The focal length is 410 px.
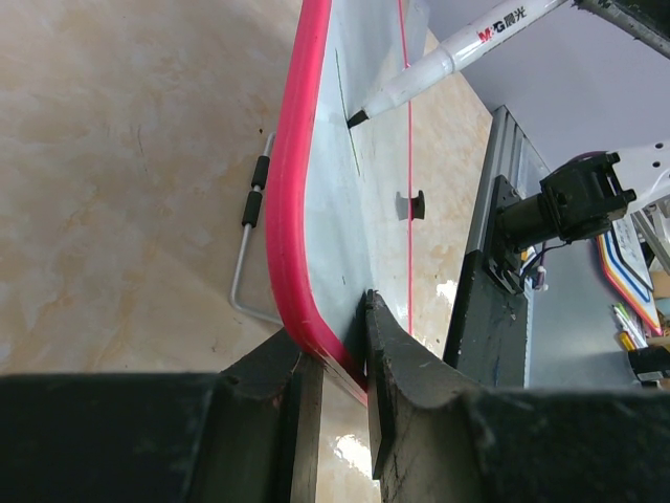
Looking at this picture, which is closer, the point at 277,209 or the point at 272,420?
the point at 272,420

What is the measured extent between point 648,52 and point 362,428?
0.681 m

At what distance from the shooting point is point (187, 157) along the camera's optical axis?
0.881ft

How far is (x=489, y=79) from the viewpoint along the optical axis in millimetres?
698

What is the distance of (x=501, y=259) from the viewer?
1.651 ft

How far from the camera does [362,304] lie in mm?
133

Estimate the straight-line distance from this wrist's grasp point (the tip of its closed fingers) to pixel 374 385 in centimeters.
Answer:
6.2

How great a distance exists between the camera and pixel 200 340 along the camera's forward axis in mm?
238

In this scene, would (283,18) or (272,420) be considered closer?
(272,420)

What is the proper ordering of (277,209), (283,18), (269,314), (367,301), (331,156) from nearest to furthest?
(277,209), (331,156), (367,301), (269,314), (283,18)

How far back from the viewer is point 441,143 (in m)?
0.520

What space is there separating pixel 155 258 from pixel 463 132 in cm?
47.5

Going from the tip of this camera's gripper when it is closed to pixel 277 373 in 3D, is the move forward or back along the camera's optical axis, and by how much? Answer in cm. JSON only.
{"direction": "back", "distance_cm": 6.9}

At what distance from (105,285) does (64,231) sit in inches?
1.34

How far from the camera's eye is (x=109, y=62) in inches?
9.88

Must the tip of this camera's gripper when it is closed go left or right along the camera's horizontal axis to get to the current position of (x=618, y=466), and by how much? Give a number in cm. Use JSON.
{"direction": "right", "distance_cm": 1.9}

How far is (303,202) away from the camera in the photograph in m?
0.073

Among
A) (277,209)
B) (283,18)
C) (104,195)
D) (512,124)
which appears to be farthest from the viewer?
(512,124)

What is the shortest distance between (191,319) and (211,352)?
0.023 meters

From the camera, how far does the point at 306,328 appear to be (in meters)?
0.078

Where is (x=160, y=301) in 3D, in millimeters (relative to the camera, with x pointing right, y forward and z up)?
(-101, 229, -28)

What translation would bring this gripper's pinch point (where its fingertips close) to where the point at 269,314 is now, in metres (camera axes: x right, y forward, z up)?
(-0.048, 0.125, -0.023)

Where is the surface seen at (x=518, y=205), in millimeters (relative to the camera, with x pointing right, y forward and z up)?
(227, 518, 59)

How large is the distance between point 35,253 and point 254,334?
126 mm

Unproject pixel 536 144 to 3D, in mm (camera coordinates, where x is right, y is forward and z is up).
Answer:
(365, 755, 201)

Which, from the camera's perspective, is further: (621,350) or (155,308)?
(621,350)
